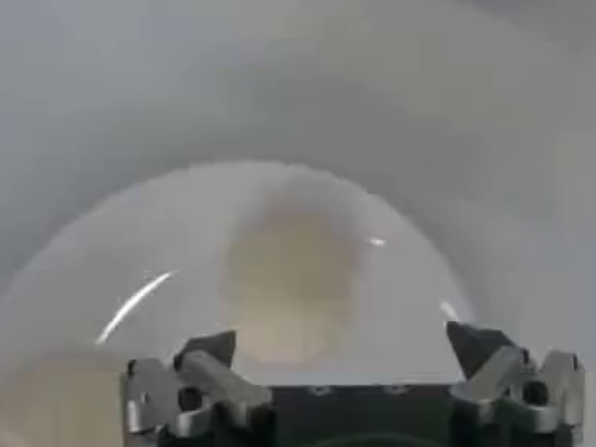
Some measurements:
viewer distance to the plate at column 92, row 296:
29.4 cm
est. distance the spot at column 593, row 206 to the baozi at column 288, row 283:
26.7 cm
deeper object, the spot at column 523, row 27 vs the baozi at column 288, row 283:
the spot at column 523, row 27
the spot at column 425, row 89 depth:
36.4 cm
the spot at column 372, row 250 depth estimate:
34.3 cm
further back: the spot at column 280, row 3 or the spot at column 593, row 206:
the spot at column 593, row 206
dist the plate at column 92, row 296 to the spot at column 526, row 271:
30.7 cm
camera-to-spot at column 526, row 271 distance:
39.2 cm
